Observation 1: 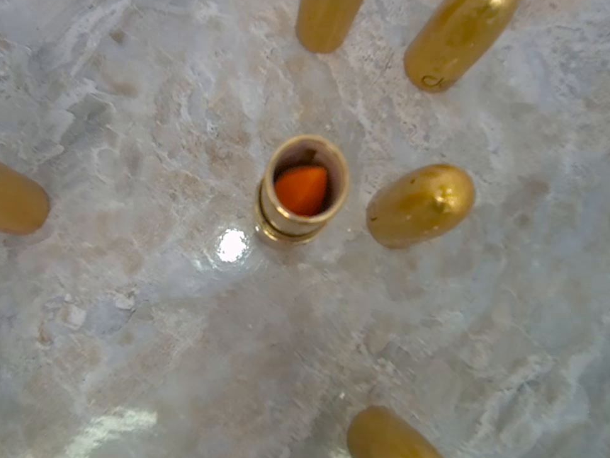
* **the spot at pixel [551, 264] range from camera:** 0.15 meters
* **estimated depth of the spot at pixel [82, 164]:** 0.13 meters
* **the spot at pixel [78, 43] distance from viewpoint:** 0.14 meters
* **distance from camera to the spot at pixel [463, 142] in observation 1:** 0.15 meters
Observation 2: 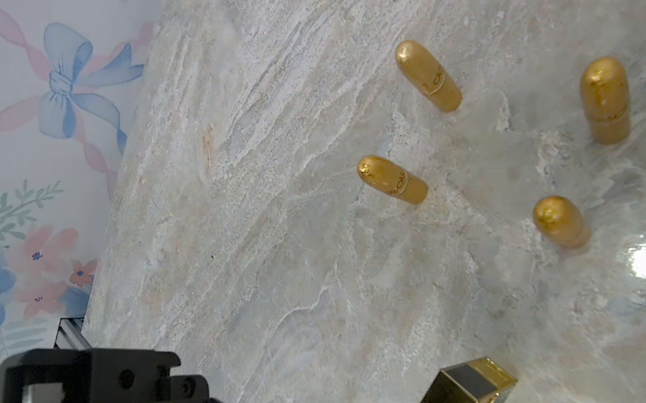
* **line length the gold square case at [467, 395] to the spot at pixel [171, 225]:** 0.41 meters
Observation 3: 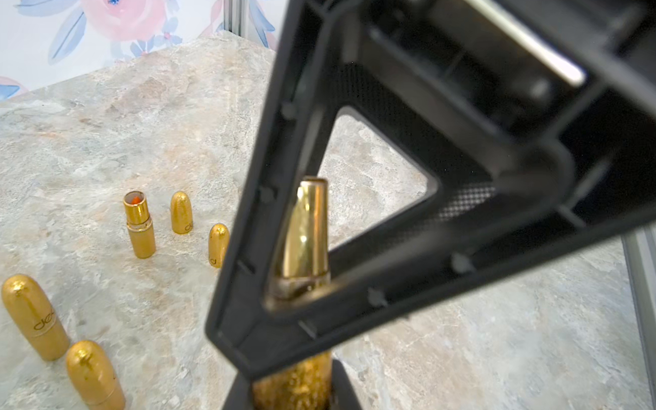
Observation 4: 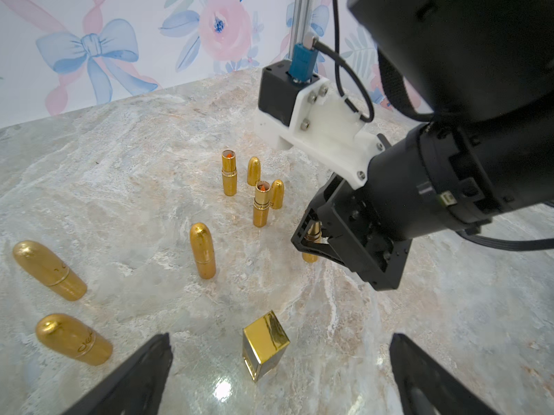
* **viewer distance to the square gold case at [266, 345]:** 0.14 meters
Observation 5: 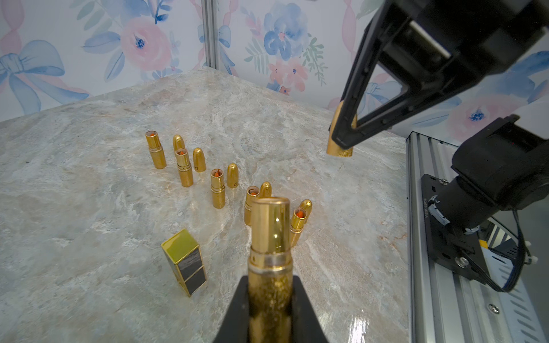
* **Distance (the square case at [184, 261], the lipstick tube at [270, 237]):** 0.12 meters
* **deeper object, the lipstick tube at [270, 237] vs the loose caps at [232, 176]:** The loose caps
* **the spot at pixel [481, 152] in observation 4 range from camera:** 0.10 meters
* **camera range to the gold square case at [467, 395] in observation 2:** 0.19 meters
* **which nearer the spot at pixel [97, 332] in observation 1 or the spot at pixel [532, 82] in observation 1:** The spot at pixel [97, 332] in observation 1
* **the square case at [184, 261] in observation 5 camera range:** 0.16 meters
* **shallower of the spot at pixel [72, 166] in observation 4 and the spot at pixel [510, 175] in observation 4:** The spot at pixel [510, 175] in observation 4
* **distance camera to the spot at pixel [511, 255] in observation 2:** 0.26 meters
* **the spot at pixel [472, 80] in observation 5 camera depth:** 0.10 meters
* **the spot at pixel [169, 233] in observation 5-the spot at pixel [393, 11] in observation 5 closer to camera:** The spot at pixel [393, 11] in observation 5
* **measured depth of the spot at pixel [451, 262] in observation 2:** 0.28 meters
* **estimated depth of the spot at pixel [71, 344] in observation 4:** 0.15 meters
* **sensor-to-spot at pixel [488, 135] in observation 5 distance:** 0.25 meters
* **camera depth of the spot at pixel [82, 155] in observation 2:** 0.63 meters
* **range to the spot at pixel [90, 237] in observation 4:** 0.26 meters
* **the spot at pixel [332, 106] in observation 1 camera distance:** 0.15 meters
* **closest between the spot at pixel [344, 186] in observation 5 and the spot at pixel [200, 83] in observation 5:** The spot at pixel [344, 186] in observation 5
